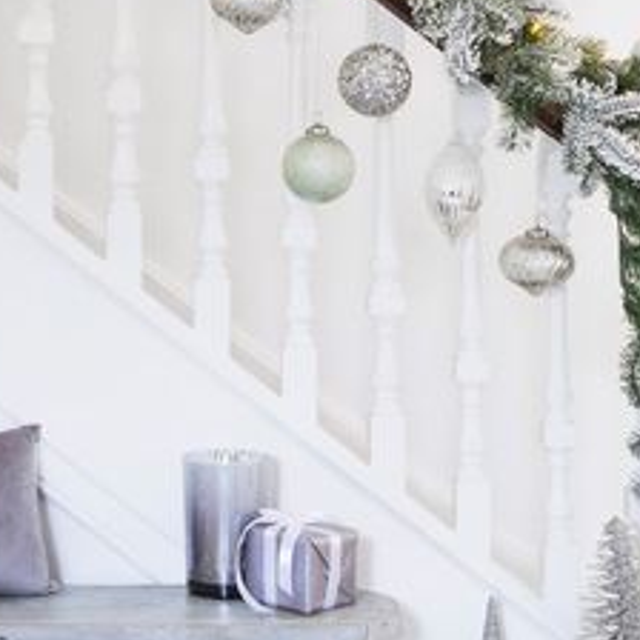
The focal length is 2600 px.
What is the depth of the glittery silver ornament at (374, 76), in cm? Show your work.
Edge pixels: (374, 41), (374, 120)
Physical size ~ 9.7 cm
Apparent size = 120 - 41 = 79 px
Distance = focal length * physical size / apparent size = 2600 * 9.7 / 79 = 319.2 cm
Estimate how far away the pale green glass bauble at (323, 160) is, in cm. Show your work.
Edge pixels: (318, 123), (318, 206)
Physical size ~ 10.3 cm
Apparent size = 206 - 123 = 83 px
Distance = focal length * physical size / apparent size = 2600 * 10.3 / 83 = 322.7 cm
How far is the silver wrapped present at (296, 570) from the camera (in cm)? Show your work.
Edge pixels: (234, 566), (357, 565)
Physical size ~ 15.1 cm
Apparent size = sqrt((357 - 234)**2 + (566 - 565)**2) = 123 px
Distance = focal length * physical size / apparent size = 2600 * 15.1 / 123 = 319.2 cm
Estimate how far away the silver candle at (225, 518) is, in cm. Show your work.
Edge pixels: (231, 449), (231, 599)
Physical size ~ 18.7 cm
Apparent size = 599 - 449 = 150 px
Distance = focal length * physical size / apparent size = 2600 * 18.7 / 150 = 324.1 cm
